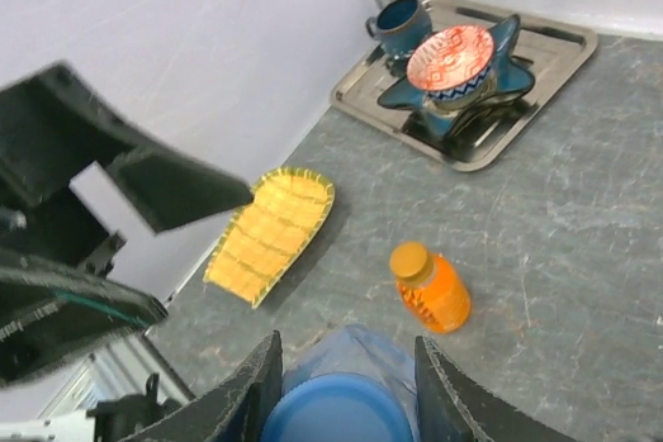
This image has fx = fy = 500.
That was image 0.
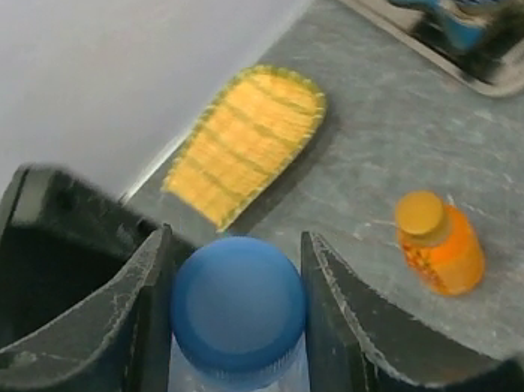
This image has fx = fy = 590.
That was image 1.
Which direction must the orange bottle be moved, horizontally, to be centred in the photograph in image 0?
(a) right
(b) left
b
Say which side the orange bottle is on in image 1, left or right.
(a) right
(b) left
a
